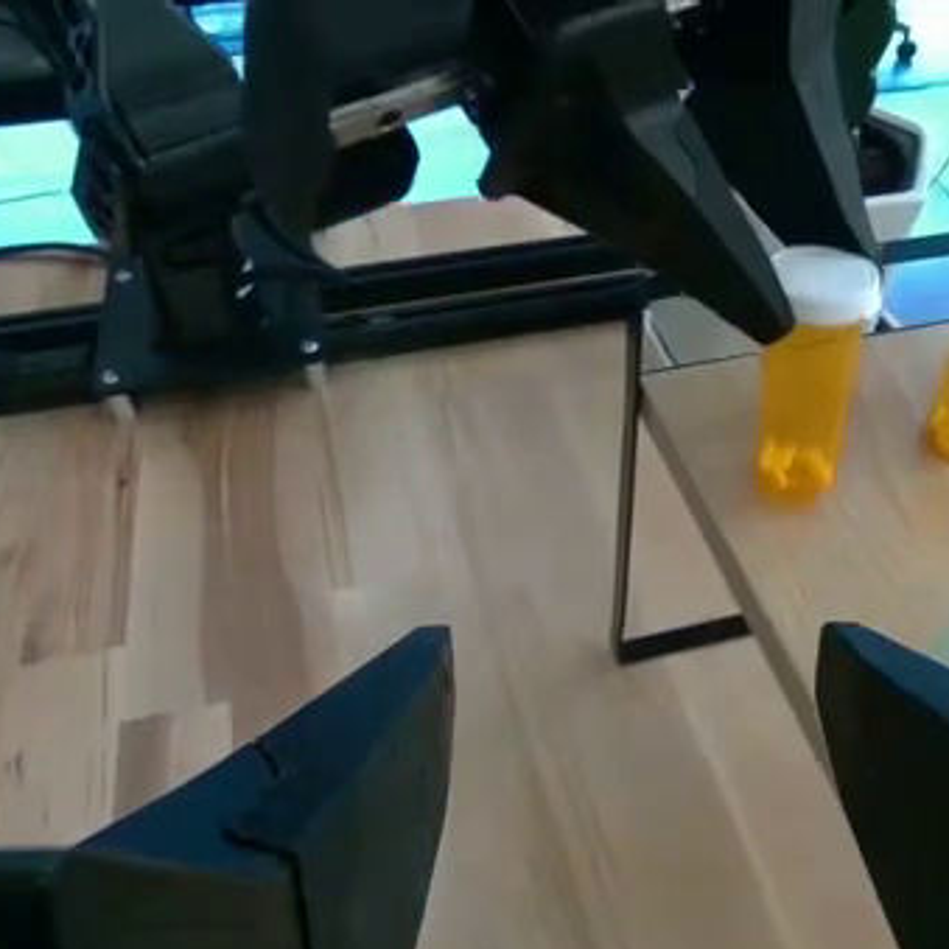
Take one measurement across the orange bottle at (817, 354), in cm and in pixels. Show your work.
Real span ≈ 6.9 cm
Opposite edges: (799, 503), (831, 247)
Span in the image = √((831 - 799)² + (503 - 247)²) = 258 px
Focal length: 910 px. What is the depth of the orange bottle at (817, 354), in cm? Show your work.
Distance = focal length × real span / span in the image = 910 × 6.9 / 258 = 24.3 cm
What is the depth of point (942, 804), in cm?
7.8
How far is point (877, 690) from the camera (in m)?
0.089
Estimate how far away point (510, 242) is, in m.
0.631
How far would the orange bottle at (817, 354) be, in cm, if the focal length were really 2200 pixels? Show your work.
Distance = focal length × real span / span in the image = 2200 × 6.9 / 258 = 58.8 cm
